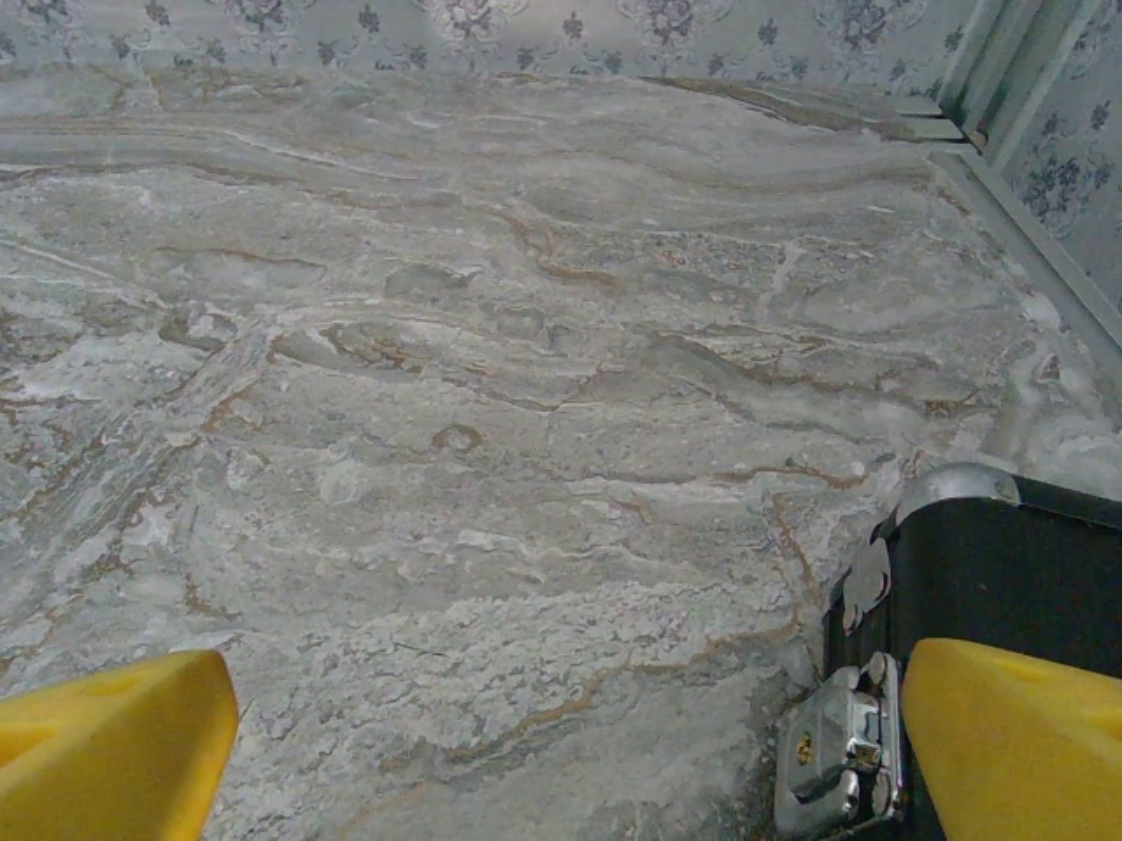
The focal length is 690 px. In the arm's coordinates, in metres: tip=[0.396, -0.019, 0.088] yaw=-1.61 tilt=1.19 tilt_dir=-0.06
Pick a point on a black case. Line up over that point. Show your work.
Black case: at (1019, 577)
Spot straight below the gripper: (556, 815)
Offset right in the image ~ 0.075 m
Offset up in the image ~ 0.019 m
Image right, in the arm's axes = (cos(yaw), sin(yaw)) = (cos(-1.61), sin(-1.61)) = (-0.039, -0.999)
Image up, in the arm's axes = (-sin(yaw), cos(yaw)) = (0.999, -0.039)
Move = offset right * image right + offset up * image up = 0.075 * (-0.039, -0.999) + 0.019 * (0.999, -0.039) = (0.016, -0.076) m
Target = tip + move = (0.396, -0.019) + (0.016, -0.076) = (0.412, -0.095) m
Length of the move = sqrt(0.016**2 + (-0.076)**2) = 0.078 m
Lined up already (within 0.02 m)? 0.078 >= 0.02, so no
